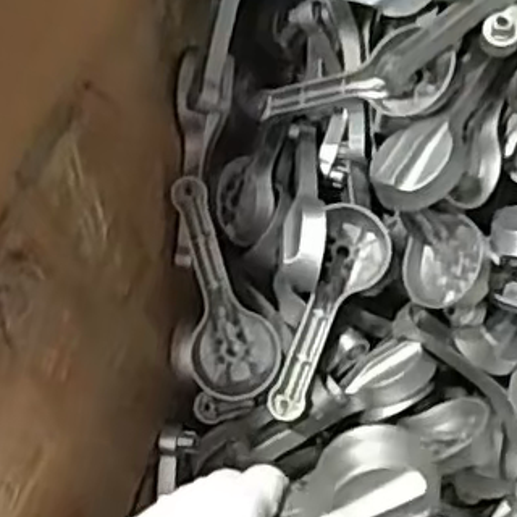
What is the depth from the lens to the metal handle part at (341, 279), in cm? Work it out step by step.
Edges: (360, 205), (293, 421)
Physical size across the view ≈ 13.9 cm
Apparent size = sqrt((360 - 293)^2 + (421 - 205)^2) = 226 px
Focal length ≈ 950 px
Distance = focal length * physical size / apparent size = 950 * 13.9 / 226 = 58.4 cm
